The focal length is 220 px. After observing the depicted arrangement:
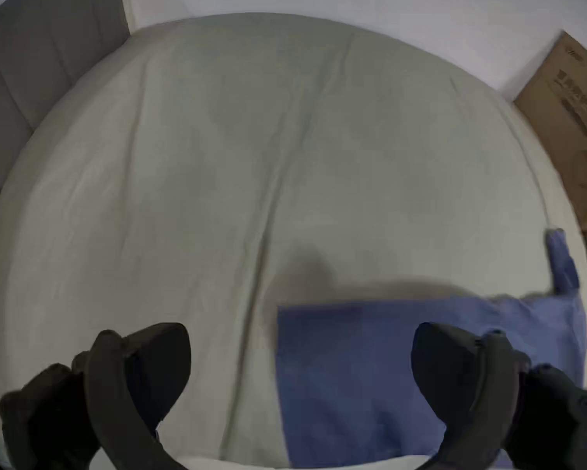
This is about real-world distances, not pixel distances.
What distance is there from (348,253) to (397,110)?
233 mm

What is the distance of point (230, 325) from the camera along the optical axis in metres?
0.141

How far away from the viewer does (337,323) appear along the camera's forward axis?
14.7 centimetres

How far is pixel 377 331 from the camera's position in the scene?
0.146 m

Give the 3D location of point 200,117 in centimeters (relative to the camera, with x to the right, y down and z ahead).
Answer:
(-10.6, -13.0, 21.2)

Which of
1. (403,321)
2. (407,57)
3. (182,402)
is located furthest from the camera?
(407,57)

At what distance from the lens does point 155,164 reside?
184mm

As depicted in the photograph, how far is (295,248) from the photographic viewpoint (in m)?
0.167

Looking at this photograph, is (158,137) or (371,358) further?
(158,137)

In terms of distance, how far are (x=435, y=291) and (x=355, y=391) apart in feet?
0.350

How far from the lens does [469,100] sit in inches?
13.22

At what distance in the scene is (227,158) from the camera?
19.2 cm

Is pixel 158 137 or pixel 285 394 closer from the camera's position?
pixel 285 394

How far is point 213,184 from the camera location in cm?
18.1

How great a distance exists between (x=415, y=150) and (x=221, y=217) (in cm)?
22.8

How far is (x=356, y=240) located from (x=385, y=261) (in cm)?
3.0

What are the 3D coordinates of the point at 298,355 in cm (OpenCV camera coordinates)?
(0.3, 8.2, 13.6)

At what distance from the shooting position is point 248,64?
265 mm

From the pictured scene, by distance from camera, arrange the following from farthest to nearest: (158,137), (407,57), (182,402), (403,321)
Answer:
(407,57)
(158,137)
(403,321)
(182,402)

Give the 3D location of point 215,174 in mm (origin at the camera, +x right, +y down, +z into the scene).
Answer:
(-70, -53, 185)

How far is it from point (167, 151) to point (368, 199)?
0.666 feet

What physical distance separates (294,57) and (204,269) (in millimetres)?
349

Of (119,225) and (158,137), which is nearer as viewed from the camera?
(119,225)
